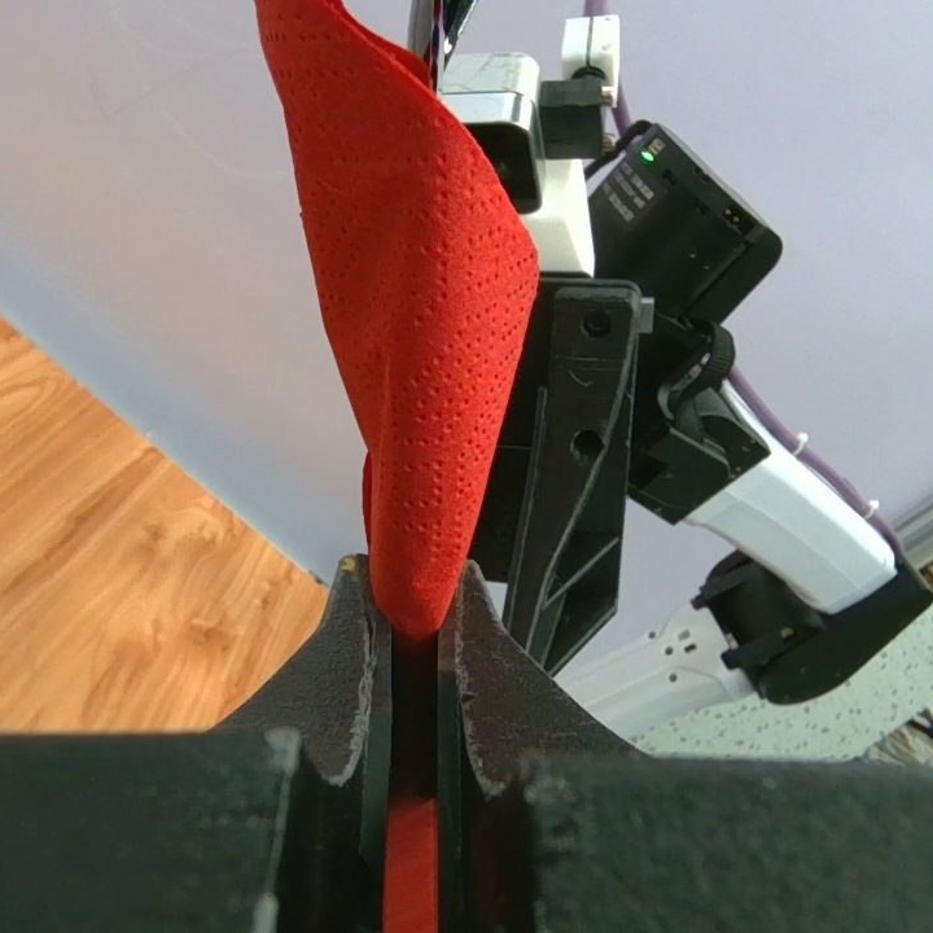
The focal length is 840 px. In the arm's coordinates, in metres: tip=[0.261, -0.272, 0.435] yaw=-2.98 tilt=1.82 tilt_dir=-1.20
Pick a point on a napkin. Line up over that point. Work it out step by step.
Napkin: at (419, 292)
Where the gripper would land: below the image
Gap right in the image ≈ -0.037 m
Gap up in the image ≈ -0.013 m, ignoring height (the point only appears above the landing spot because of the viewpoint)
Image right, in the arm's axes = (cos(yaw), sin(yaw)) = (cos(-2.98), sin(-2.98)) = (-0.987, -0.161)
Image up, in the arm's axes = (-sin(yaw), cos(yaw)) = (0.161, -0.987)
Move = gap right · image right + gap up · image up = -0.037 · (-0.987, -0.161) + (-0.013) · (0.161, -0.987) = (0.034, 0.019) m
Goal = tip + move = (0.261, -0.272) + (0.034, 0.019) = (0.295, -0.253) m
Distance to move = √(0.034² + 0.019²) = 0.039 m
Lined up already (within 0.02 m)? 0.039 ≥ 0.02, so no
